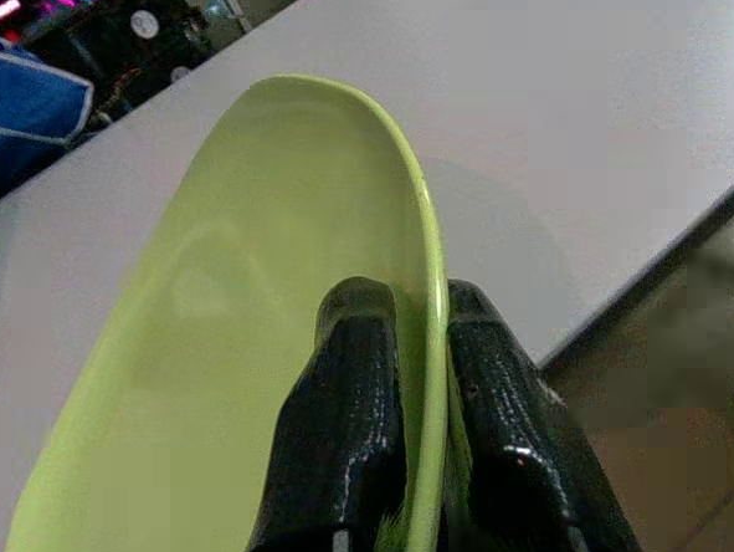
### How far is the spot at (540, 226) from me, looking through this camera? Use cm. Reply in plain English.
The spot at (540, 226) lies at roughly 16.4 centimeters from the camera.

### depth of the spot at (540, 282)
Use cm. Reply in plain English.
The spot at (540, 282) has a depth from the camera of 15.0 centimeters.

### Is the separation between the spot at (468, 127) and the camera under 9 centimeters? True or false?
False

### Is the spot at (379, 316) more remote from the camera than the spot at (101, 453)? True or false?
False

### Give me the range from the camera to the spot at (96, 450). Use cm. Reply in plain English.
The depth of the spot at (96, 450) is 18.8 centimeters.

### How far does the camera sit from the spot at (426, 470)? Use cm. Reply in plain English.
The spot at (426, 470) has a depth from the camera of 6.5 centimeters.

